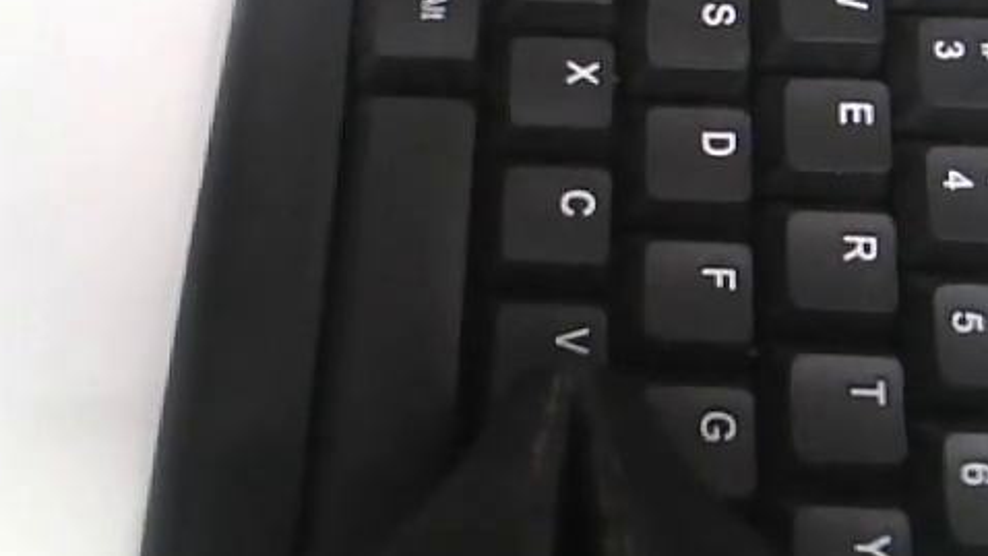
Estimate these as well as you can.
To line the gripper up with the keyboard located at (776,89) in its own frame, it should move 1.1 in right and 1.6 in up.
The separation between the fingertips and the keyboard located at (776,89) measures 2.5 in.
